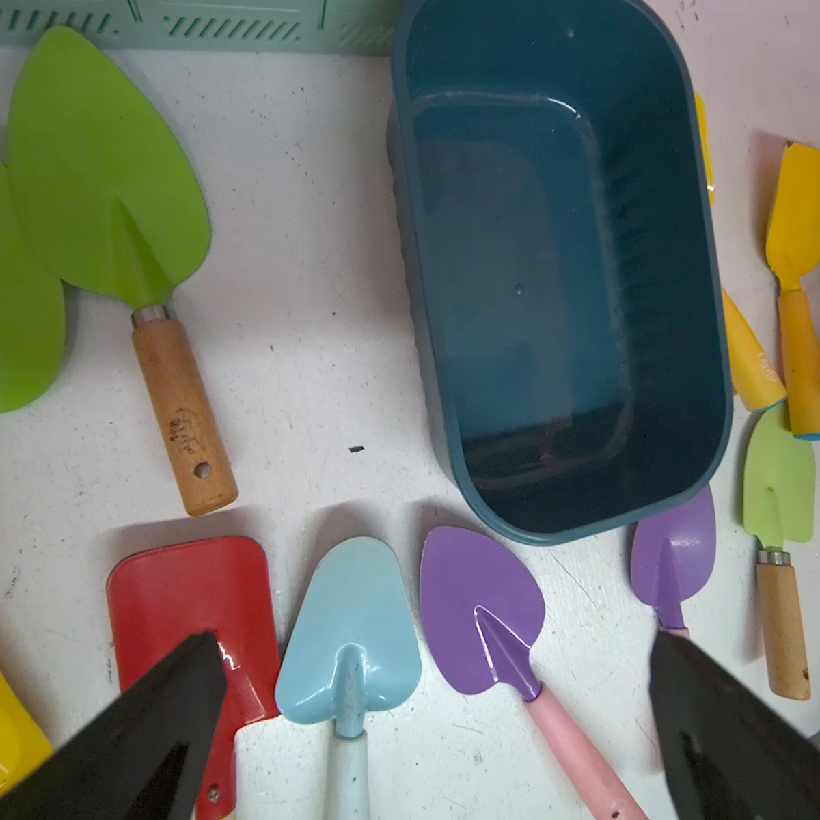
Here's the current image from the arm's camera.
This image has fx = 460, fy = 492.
the red shovel @ <195, 588> range from camera: 207 millimetres
max dimension of the wooden handle @ <195, 448>: 88 millimetres
